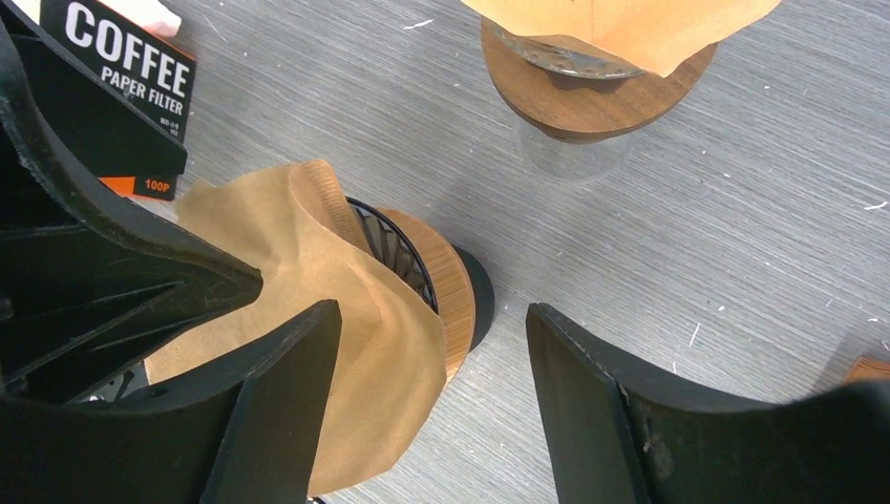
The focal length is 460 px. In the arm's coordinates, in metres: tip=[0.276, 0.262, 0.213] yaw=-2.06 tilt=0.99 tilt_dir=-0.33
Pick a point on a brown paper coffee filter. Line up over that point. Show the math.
Brown paper coffee filter: pixel (276, 217)
Spot straight below the gripper: (430, 312)
Offset right in the image ≈ -0.046 m
Offset up in the image ≈ 0.030 m
Image right, in the arm's axes = (cos(yaw), sin(yaw)) = (cos(-2.06), sin(-2.06)) = (-0.470, -0.883)
Image up, in the arm's axes = (-sin(yaw), cos(yaw)) = (0.883, -0.470)
Move = offset right × image right + offset up × image up = -0.046 × (-0.470, -0.883) + 0.030 × (0.883, -0.470) = (0.048, 0.027) m
New position = tip + move = (0.276, 0.262) + (0.048, 0.027) = (0.324, 0.289) m
Length of the move = √(0.048² + 0.027²) = 0.055 m
Lined up before moving (within 0.02 m)? 0.055 ≥ 0.02, so no
